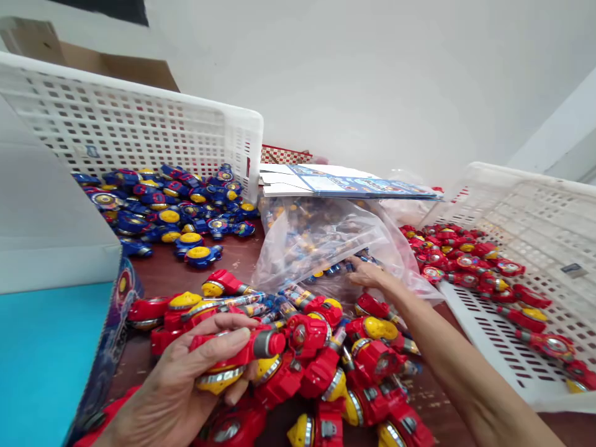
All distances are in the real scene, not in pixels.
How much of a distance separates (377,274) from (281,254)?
0.716 feet

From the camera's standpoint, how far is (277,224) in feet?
1.582

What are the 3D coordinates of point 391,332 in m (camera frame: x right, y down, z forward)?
(0.165, 0.257, 0.324)

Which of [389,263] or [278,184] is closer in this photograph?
[389,263]

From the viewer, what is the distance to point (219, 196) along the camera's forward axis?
0.640 metres

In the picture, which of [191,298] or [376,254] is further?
[376,254]

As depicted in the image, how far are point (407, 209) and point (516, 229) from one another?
0.387 m

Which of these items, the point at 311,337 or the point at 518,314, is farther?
the point at 518,314

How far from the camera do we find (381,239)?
1.376ft

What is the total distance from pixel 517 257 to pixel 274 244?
69.9 cm

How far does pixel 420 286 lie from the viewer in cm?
41.1

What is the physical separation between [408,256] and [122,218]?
69.4cm

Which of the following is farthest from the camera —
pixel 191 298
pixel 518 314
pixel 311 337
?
pixel 518 314

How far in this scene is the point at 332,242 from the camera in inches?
18.30

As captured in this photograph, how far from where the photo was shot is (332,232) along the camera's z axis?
1.585 feet

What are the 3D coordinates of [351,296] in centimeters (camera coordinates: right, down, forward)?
(13.5, 24.1, 47.4)

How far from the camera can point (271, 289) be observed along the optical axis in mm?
414

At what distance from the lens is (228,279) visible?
40.6 centimetres

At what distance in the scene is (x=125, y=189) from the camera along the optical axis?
1.969ft

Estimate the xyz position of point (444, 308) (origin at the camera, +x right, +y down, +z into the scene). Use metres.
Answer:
(0.379, 0.294, 0.454)

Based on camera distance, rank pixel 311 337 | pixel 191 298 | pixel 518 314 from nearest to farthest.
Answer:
pixel 311 337, pixel 191 298, pixel 518 314

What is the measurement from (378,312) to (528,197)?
0.641 metres

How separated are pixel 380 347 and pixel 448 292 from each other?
381mm
